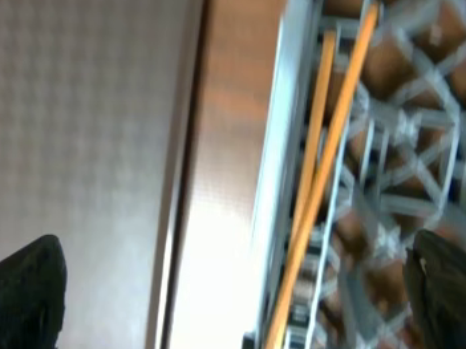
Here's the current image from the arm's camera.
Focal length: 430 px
What left/right and up/down correction puts the thin wooden chopstick at x=369, y=20 dead ahead of the jaws? No need to be exact. Say it as you would aloud. Right: eighty-three millimetres and up: fifteen millimetres.
